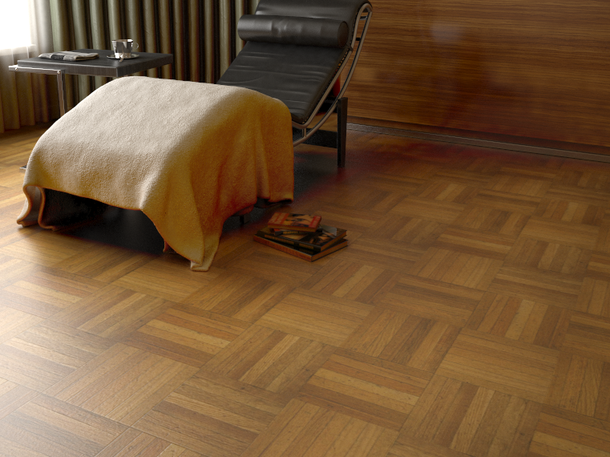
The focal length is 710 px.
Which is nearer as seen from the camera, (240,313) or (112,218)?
(240,313)

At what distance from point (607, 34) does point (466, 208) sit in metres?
1.29

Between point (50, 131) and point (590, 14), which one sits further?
point (590, 14)

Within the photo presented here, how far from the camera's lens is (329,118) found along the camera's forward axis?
14.8ft

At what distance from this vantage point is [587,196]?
10.2 feet

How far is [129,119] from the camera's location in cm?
247

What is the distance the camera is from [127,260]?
7.81 feet

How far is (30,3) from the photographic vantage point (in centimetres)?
388

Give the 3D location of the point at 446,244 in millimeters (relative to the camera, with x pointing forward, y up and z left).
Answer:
(2562, -55, -508)

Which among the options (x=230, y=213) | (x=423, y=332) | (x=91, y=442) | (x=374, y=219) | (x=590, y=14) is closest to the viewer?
(x=91, y=442)

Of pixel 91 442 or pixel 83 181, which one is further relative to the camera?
pixel 83 181

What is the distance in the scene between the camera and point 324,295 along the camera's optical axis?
2.17 metres

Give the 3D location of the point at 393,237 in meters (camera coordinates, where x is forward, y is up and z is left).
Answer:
(2.61, -0.03, -0.33)

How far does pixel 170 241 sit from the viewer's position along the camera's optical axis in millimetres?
2311

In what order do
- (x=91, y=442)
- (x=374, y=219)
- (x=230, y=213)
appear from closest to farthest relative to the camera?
(x=91, y=442)
(x=230, y=213)
(x=374, y=219)

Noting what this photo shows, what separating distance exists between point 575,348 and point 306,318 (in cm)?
73

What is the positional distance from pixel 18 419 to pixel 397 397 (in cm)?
85

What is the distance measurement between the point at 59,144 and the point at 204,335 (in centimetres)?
97

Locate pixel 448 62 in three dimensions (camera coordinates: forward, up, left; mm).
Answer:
(3823, 911, -786)

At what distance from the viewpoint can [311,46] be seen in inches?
135

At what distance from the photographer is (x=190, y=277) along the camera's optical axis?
7.45 ft

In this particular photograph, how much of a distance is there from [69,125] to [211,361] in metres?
1.16

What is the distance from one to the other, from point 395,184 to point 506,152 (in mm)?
896
